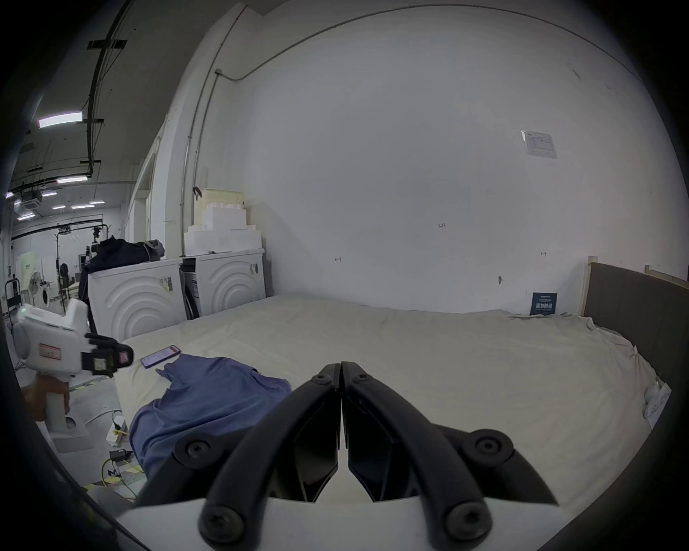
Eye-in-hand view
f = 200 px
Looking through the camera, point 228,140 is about 172.9 cm away.
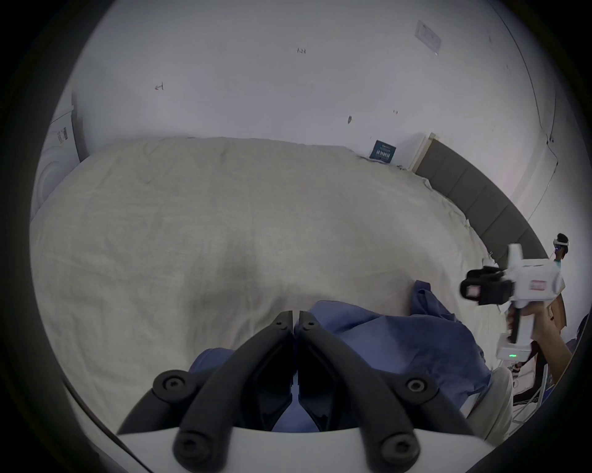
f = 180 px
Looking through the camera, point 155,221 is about 26.9 cm away.
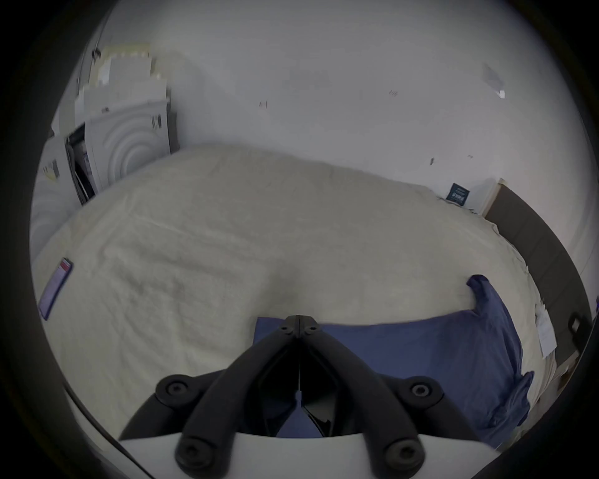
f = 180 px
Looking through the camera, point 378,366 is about 18.0 cm away.
